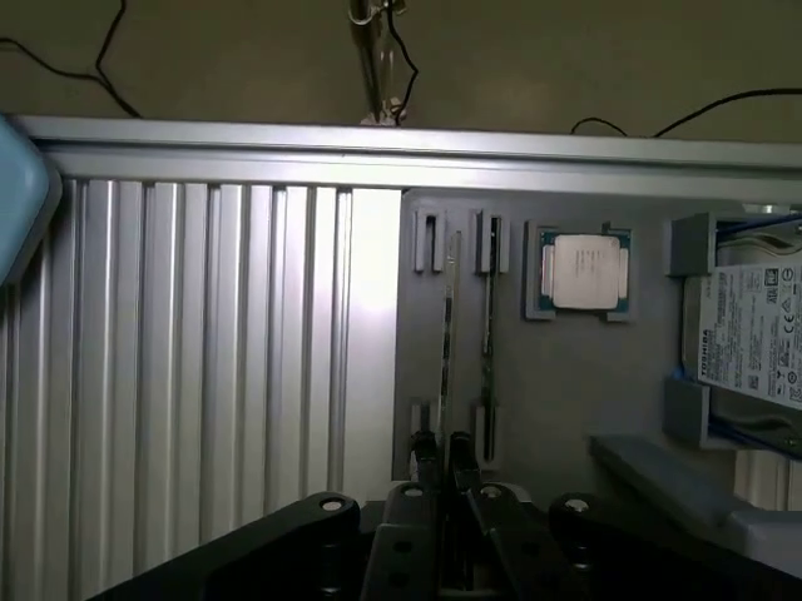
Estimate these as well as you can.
the square silver processor width (real):
49 millimetres.
the metal bracket seen at (424,215) range from camera:
269 millimetres.
